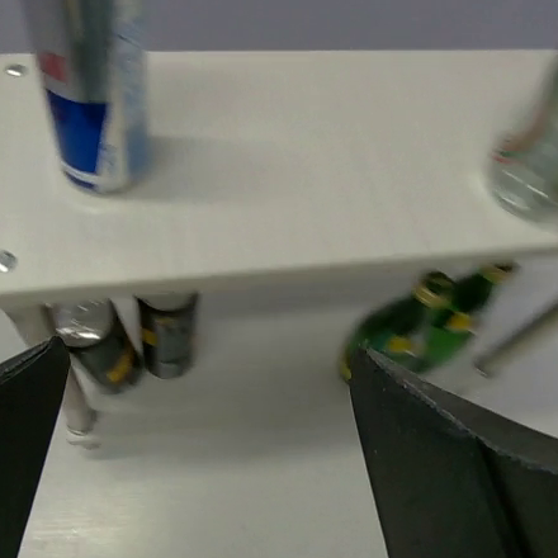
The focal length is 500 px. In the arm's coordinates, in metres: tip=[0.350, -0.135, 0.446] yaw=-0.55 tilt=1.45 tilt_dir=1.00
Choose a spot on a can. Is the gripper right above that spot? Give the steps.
Can: pixel (85, 32)
Spot straight below the gripper: (167, 534)
Gap right in the image ≈ -0.056 m
Gap up in the image ≈ 0.136 m
Image right, in the arm's axes = (cos(yaw), sin(yaw)) = (cos(-0.55), sin(-0.55)) = (0.853, -0.523)
Image up, in the arm's axes = (-sin(yaw), cos(yaw)) = (0.523, 0.853)
Move = gap right × image right + gap up × image up = -0.056 × (0.853, -0.523) + 0.136 × (0.523, 0.853) = (0.023, 0.145) m
Goal = tip + move = (0.350, -0.135) + (0.023, 0.145) = (0.373, 0.010) m
Length of the move = √(0.023² + 0.145²) = 0.147 m
Lined up (within 0.02 m)? 0.147 ≥ 0.02, so no
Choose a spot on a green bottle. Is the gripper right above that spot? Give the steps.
Green bottle: pixel (393, 330)
Spot straight below the gripper: (167, 534)
Gap right in the image ≈ 0.188 m
Gap up in the image ≈ 0.151 m
Image right, in the arm's axes = (cos(yaw), sin(yaw)) = (cos(-0.55), sin(-0.55)) = (0.853, -0.523)
Image up, in the arm's axes = (-sin(yaw), cos(yaw)) = (0.523, 0.853)
Move = gap right × image right + gap up × image up = 0.188 × (0.853, -0.523) + 0.151 × (0.523, 0.853) = (0.239, 0.030) m
Goal = tip + move = (0.350, -0.135) + (0.239, 0.030) = (0.589, -0.105) m
Length of the move = √(0.239² + 0.030²) = 0.241 m
Lined up (within 0.02 m)? 0.241 ≥ 0.02, so no
